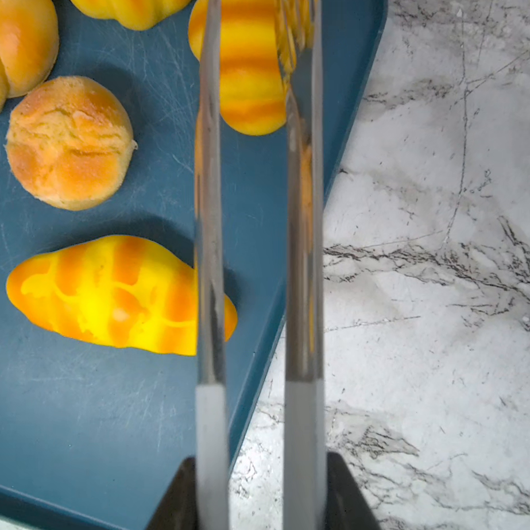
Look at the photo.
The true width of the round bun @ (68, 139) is 7 cm.
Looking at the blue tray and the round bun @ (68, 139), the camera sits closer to the round bun.
